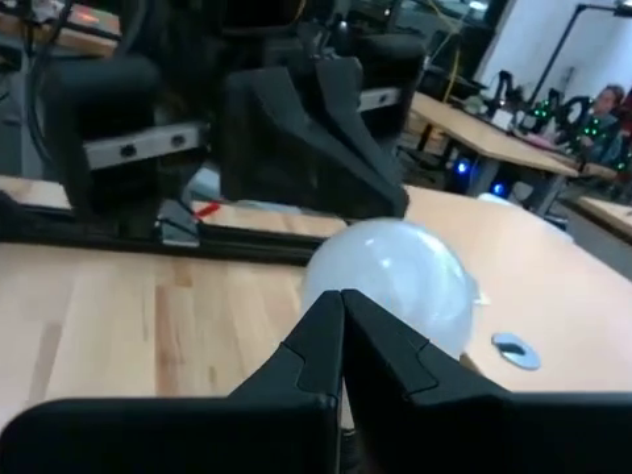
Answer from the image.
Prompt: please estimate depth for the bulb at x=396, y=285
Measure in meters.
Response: 0.129 meters

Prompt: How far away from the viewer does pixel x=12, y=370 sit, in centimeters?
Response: 37.4 centimeters

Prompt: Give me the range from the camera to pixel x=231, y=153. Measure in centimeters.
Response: 18.2 centimeters

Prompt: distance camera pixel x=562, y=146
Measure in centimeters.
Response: 313.7 centimeters

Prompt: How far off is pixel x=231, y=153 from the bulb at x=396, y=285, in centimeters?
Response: 9.4 centimeters

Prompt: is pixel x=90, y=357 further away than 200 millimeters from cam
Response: yes

